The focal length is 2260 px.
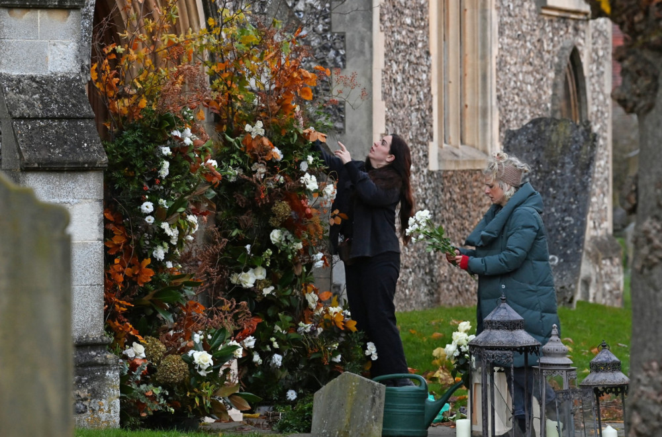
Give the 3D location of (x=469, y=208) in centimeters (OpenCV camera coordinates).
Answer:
(189, -13, 3092)

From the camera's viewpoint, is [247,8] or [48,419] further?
[247,8]

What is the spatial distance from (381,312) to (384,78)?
970 cm

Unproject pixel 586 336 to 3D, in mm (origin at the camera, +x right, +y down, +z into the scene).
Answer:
(2598, 1196, 22969)

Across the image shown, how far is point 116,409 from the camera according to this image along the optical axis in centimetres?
1298

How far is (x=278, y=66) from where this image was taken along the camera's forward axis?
51.0 feet

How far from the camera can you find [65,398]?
6230mm

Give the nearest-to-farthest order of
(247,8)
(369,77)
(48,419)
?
(48,419) → (247,8) → (369,77)

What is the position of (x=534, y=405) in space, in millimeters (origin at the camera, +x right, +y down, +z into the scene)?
(1111, 1020, 12312)

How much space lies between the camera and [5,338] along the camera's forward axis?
613 cm

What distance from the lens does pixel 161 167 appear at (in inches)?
554

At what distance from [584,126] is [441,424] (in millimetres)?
13199

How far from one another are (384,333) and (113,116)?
2.55m

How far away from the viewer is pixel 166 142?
14.2m

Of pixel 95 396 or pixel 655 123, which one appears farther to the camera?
pixel 95 396

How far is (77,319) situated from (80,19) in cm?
181

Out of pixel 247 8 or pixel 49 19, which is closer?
pixel 49 19

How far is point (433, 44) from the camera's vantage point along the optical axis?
93.1ft

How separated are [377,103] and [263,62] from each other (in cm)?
665

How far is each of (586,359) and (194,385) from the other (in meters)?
6.44

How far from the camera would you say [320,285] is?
60.7 feet

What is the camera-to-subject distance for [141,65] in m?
15.9

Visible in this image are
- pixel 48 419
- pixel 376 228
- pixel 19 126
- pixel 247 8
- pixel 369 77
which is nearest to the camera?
pixel 48 419
